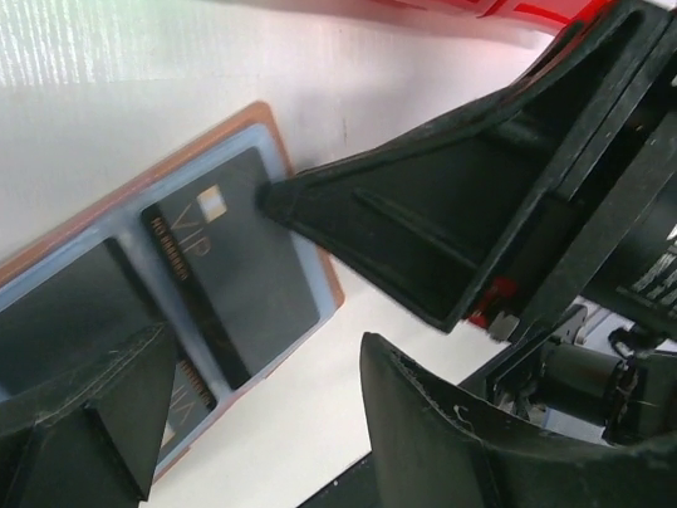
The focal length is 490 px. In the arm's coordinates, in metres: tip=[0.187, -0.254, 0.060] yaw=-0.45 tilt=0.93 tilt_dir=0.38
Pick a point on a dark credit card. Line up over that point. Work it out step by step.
Dark credit card: at (234, 267)
Spot straight below the gripper: (180, 300)
Gap right in the image ≈ 0.026 m
Gap up in the image ≈ 0.009 m
Image right, in the arm's axes = (cos(yaw), sin(yaw)) = (cos(-0.45), sin(-0.45)) = (0.900, -0.435)
Image up, in the arm's axes = (-sin(yaw), cos(yaw)) = (0.435, 0.900)
Move = gap right * image right + gap up * image up = 0.026 * (0.900, -0.435) + 0.009 * (0.435, 0.900) = (0.027, -0.003) m
New position = tip + move = (0.187, -0.254) + (0.027, -0.003) = (0.214, -0.257) m
Length of the move = sqrt(0.027^2 + (-0.003)^2) = 0.027 m
Lined up before the move (within 0.02 m)? 0.027 >= 0.02, so no
